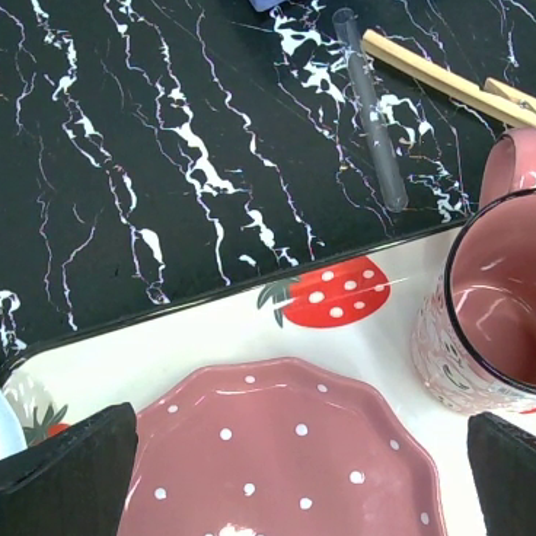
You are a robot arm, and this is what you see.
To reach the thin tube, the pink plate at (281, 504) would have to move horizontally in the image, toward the right.
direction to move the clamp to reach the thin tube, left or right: left
